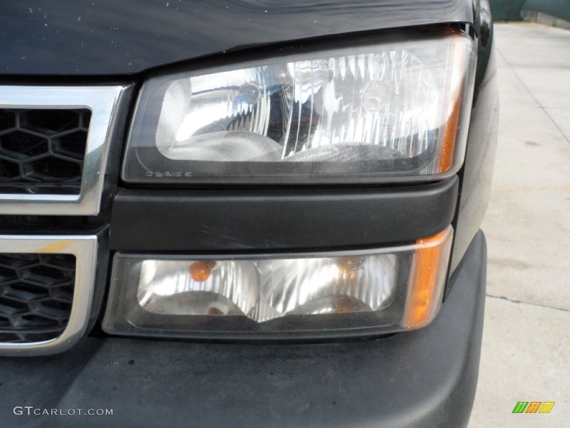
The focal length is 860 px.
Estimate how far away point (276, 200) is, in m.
1.101
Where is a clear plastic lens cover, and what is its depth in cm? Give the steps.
Position in the image: (308, 118)
Edge pixels: (128, 141), (471, 95)
Size in pixels = sqrt((471 - 128)^2 + (141 - 95)^2) = 346 px
True size ≈ 44.3 cm
Distance = focal length * true size / size in pixels = 860 * 44.3 / 346 = 110.1 cm
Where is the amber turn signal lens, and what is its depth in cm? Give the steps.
Position in the image: (425, 280)
Edge pixels: (414, 327), (435, 234)
Size in pixels = sqrt((435 - 414)^2 + (327 - 234)^2) = 95 px
True size ≈ 12.8 cm
Distance = focal length * true size / size in pixels = 860 * 12.8 / 95 = 115.9 cm
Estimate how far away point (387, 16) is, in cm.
107.9
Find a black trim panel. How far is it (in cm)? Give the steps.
Position in the image: (279, 219)
Edge pixels: (113, 224), (452, 210)
Size in pixels = sqrt((452 - 113)^2 + (224 - 210)^2) = 339 px
True size ≈ 43.5 cm
Distance = focal length * true size / size in pixels = 860 * 43.5 / 339 = 110.4 cm
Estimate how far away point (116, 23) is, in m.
1.085
